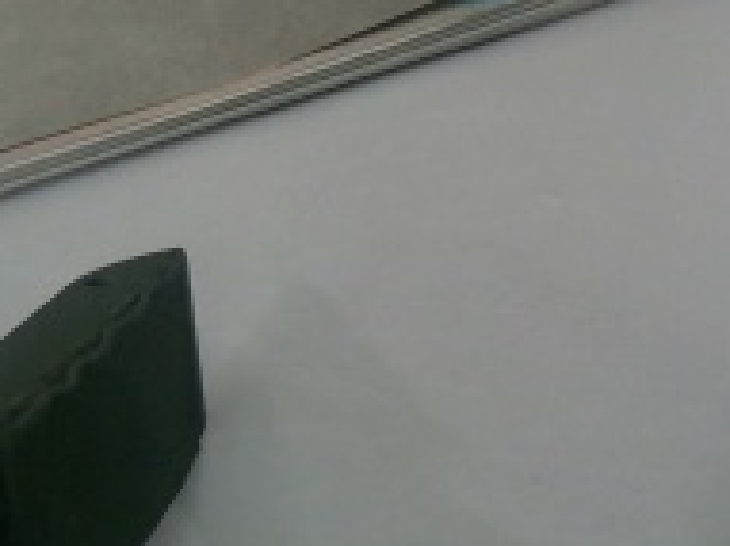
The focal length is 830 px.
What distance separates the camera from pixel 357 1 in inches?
5.24

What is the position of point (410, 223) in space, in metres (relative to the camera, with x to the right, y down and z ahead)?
(0.007, -0.007, 0.117)

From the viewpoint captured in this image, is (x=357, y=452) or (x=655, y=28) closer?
(x=357, y=452)

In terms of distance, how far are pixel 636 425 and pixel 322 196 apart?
0.175 feet

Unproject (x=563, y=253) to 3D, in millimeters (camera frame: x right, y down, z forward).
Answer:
(27, -3, 112)

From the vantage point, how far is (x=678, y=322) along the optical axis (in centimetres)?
10.5

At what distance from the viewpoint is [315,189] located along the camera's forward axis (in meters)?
0.121

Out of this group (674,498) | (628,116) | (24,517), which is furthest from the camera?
(628,116)

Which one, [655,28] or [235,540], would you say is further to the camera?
[655,28]

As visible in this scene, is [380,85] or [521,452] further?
[380,85]

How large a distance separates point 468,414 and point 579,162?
4.0cm

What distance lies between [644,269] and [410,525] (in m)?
0.045

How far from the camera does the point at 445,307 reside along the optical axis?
0.364 ft

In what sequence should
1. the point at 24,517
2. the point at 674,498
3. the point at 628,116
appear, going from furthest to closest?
the point at 628,116 > the point at 674,498 > the point at 24,517

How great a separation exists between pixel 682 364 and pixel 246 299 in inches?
2.28

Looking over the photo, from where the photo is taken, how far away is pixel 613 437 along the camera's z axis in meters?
0.100

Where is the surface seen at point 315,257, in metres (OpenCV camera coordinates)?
(-0.006, -0.002, 0.116)

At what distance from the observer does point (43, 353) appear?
7.4 cm

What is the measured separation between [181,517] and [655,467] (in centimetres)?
5.7

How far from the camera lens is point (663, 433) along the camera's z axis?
0.099 metres

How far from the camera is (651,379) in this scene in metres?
0.103

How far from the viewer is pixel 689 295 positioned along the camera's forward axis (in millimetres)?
107

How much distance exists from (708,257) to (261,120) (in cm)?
6.8
